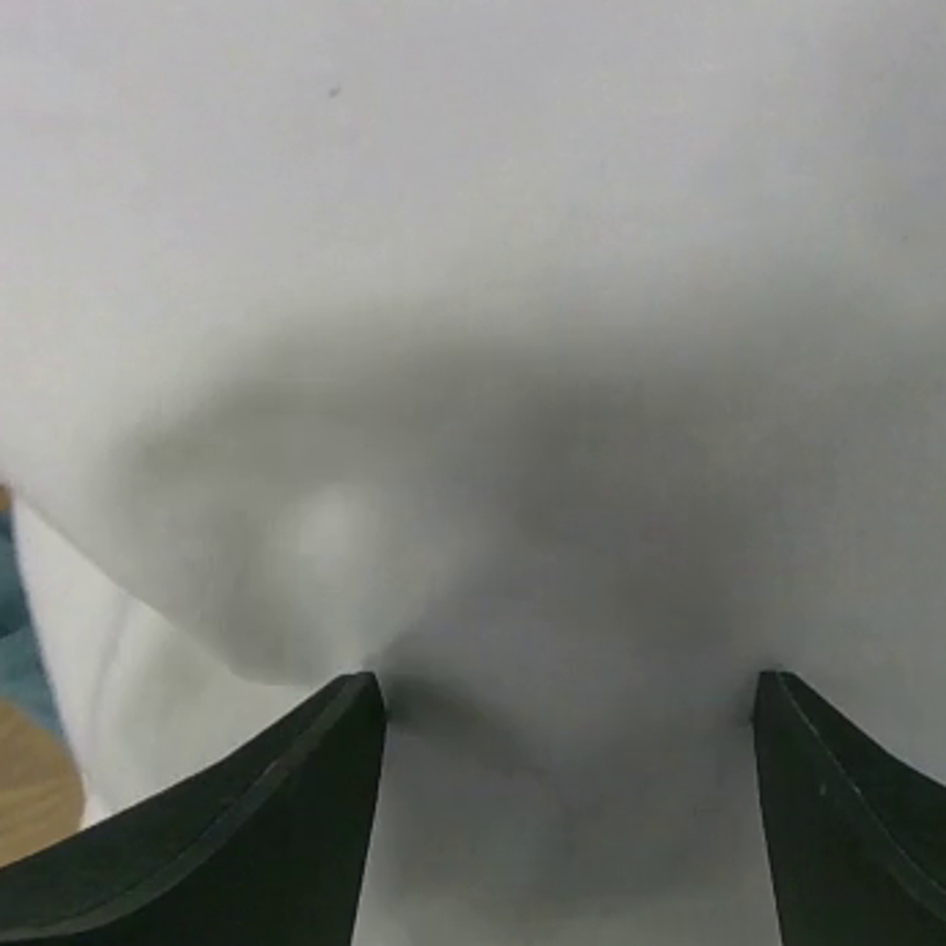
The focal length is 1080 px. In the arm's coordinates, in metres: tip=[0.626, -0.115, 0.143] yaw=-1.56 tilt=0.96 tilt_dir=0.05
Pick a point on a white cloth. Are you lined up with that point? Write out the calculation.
White cloth: pixel (560, 313)
Going straight down, the gripper lands at: (567, 700)
Error right in the picture ≈ 0.001 m
Error up in the picture ≈ 0.054 m
Picture right, in the arm's axes = (cos(yaw), sin(yaw)) = (cos(-1.56), sin(-1.56)) = (0.011, -1.000)
Picture up, in the arm's axes = (-sin(yaw), cos(yaw)) = (1.000, 0.011)
Move = error right * picture right + error up * picture up = 0.001 * (0.011, -1.000) + 0.054 * (1.000, 0.011) = (0.054, 0.000) m
Target = tip + move = (0.626, -0.115) + (0.054, 0.000) = (0.680, -0.115) m
Length of the move = sqrt(0.054^2 + 0.000^2) = 0.054 m
Lined up (within 0.02 m)? 0.054 >= 0.02, so no
